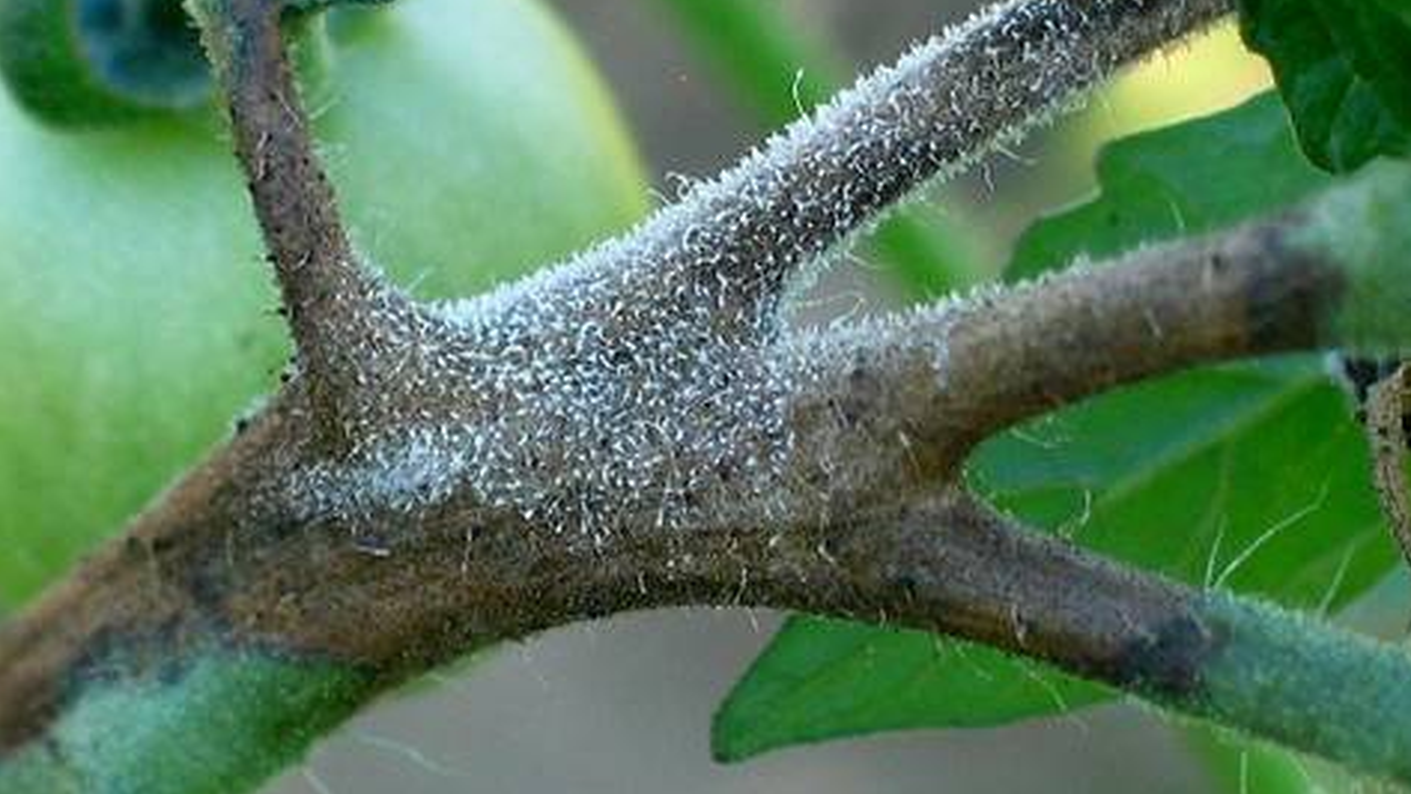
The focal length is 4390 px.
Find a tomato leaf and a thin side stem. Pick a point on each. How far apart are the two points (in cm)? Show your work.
Tomato leaf: at (1120, 473), depth ≈ 21.2 cm
Thin side stem: at (252, 52), depth ≈ 18.1 cm
Offset in the image plane ≈ 4.2 cm
Depth offset = 21.2 - 18.1 = 3.1 cm
Distance = sqrt(offset in the image plane^2 + depth offset^2) = sqrt(4.2^2 + 3.1^2) = 5.2 cm
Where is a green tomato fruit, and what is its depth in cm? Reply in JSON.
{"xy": [168, 270], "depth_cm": 23.0}
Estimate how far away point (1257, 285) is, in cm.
16.5
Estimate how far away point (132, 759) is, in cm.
19.5
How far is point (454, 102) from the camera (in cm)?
23.5
